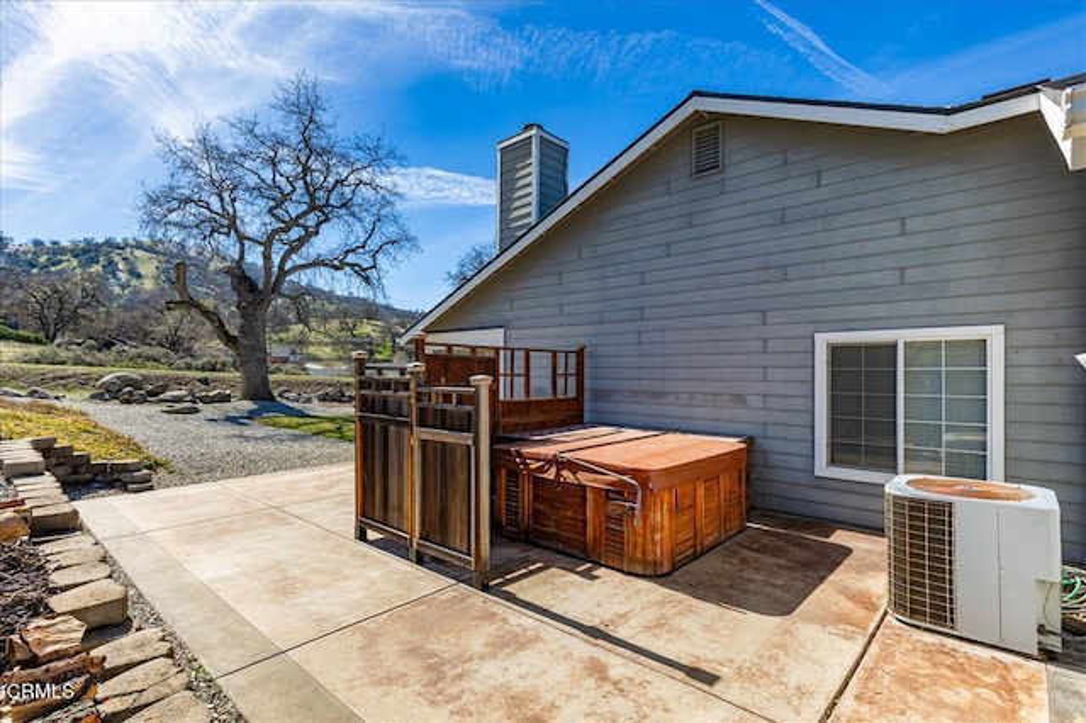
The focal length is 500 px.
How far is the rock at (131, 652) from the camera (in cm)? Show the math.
Endpoints: (103, 668), (171, 642)
True span: about 35.0 cm
Apparent span = sqrt((171 - 103)^2 + (668 - 642)^2) = 73 px
Distance = focal length * true span / apparent span = 500 * 35.0 / 73 = 239.7 cm
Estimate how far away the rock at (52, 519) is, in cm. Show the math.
Endpoints: (30, 522), (79, 516)
True span: about 38.3 cm
Apparent span = sqrt((79 - 30)^2 + (522 - 516)^2) = 49 px
Distance = focal length * true span / apparent span = 500 * 38.3 / 49 = 390.8 cm
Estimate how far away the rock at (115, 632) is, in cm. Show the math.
Endpoints: (82, 643), (136, 622)
True span: about 31.1 cm
Apparent span = sqrt((136 - 82)^2 + (643 - 622)^2) = 58 px
Distance = focal length * true span / apparent span = 500 * 31.1 / 58 = 268.1 cm
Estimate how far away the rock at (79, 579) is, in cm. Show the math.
Endpoints: (49, 585), (110, 566)
True span: about 39.0 cm
Apparent span = sqrt((110 - 49)^2 + (585 - 566)^2) = 64 px
Distance = focal length * true span / apparent span = 500 * 39.0 / 64 = 304.7 cm
